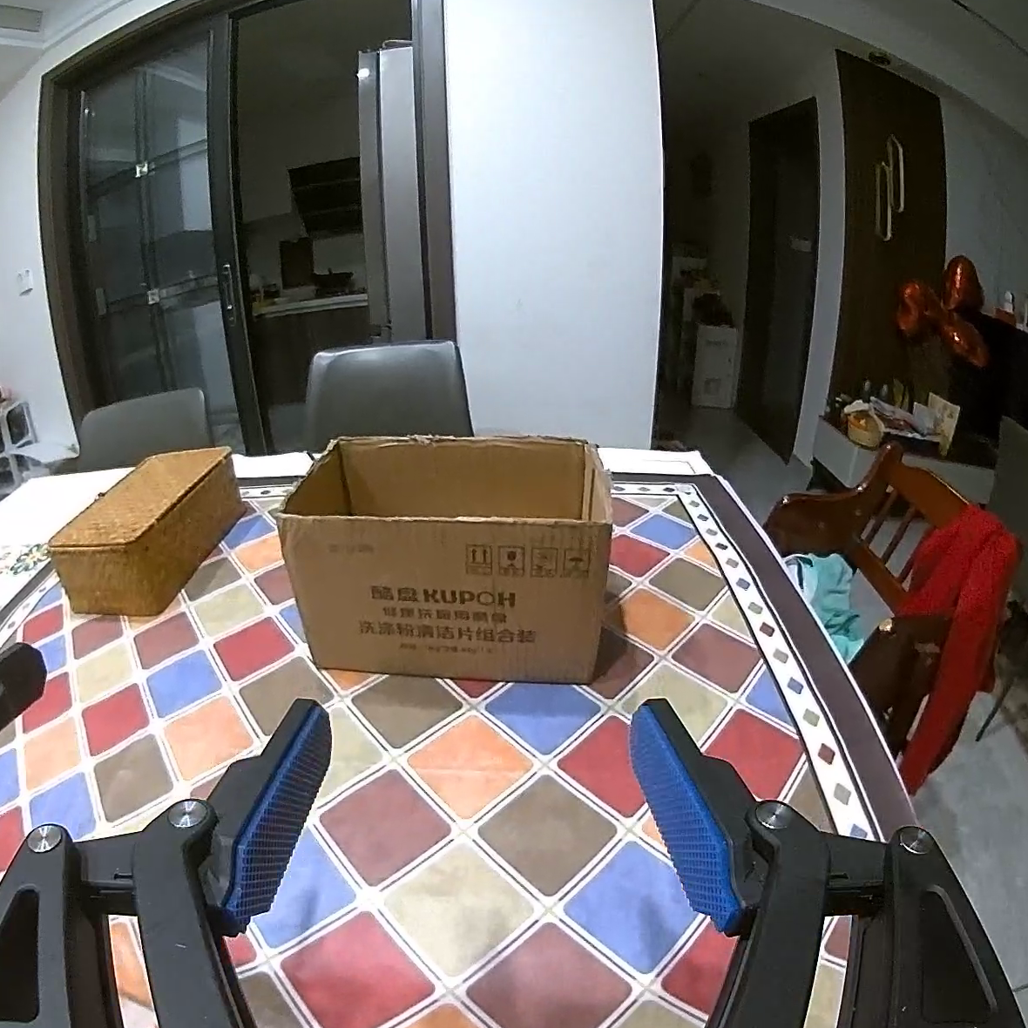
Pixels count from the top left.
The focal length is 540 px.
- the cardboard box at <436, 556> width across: 228 mm
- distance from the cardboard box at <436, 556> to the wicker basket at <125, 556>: 351 mm
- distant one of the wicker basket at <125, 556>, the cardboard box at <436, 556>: the wicker basket
